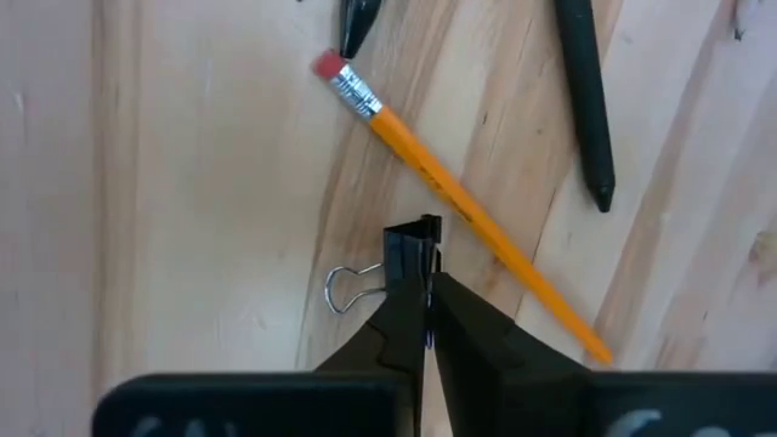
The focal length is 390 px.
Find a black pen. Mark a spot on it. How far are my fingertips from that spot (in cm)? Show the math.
Where the fingertips would meet: at (428, 291), depth ≈ 11.0 cm
Black pen: at (584, 37), depth ≈ 12.3 cm
Ahead = object depth - fingertip depth = 12.3 - 11.0 = 1.3 cm
Right of the fingertips ≈ 5.0 cm
Down from the fingertips ≈ -7.7 cm
Total distance = sqrt(ahead^2 + right^2 + down^2) = sqrt(1.3^2 + 5.0^2 + (-7.7)^2) = 9.3 cm
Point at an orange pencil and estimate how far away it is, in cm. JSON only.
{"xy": [335, 72], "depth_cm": 10.5}
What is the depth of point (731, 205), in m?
0.181
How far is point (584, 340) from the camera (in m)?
0.170
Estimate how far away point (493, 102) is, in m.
0.125
